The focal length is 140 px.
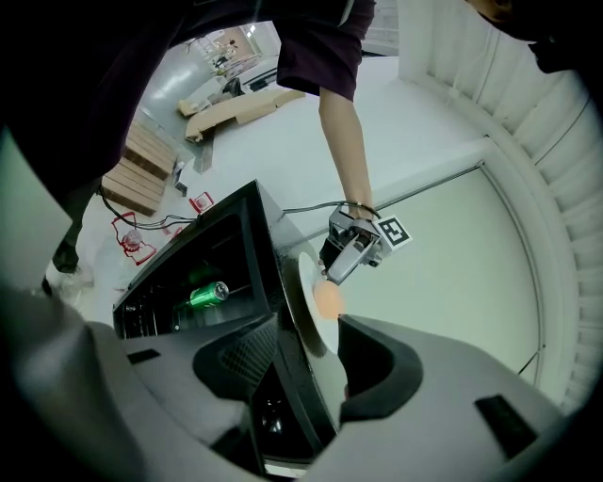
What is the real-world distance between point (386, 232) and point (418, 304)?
2.252ft

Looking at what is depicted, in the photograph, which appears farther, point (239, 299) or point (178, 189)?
point (178, 189)

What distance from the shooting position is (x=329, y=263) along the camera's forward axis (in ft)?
0.985

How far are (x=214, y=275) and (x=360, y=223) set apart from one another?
362mm

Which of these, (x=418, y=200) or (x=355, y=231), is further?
(x=418, y=200)

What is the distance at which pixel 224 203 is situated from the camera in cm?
18.7

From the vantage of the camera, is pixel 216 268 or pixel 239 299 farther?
pixel 239 299

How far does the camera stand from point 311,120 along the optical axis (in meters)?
0.905

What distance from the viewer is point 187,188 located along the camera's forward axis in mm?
1104

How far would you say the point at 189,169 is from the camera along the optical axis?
1.031 metres

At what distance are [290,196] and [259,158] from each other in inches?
18.00

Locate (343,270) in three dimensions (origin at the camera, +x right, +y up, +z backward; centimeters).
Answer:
(6.3, -4.6, -22.7)

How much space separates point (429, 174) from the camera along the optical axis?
0.597 m

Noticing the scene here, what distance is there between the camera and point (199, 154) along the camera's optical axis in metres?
1.138

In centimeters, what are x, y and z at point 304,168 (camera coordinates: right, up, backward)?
(0.0, 45.7, -80.7)

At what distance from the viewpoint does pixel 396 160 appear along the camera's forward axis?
66.4cm

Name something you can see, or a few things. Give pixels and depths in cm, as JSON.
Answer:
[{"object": "green can", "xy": [207, 296], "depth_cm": 32.6}]

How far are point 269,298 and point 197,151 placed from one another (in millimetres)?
1786
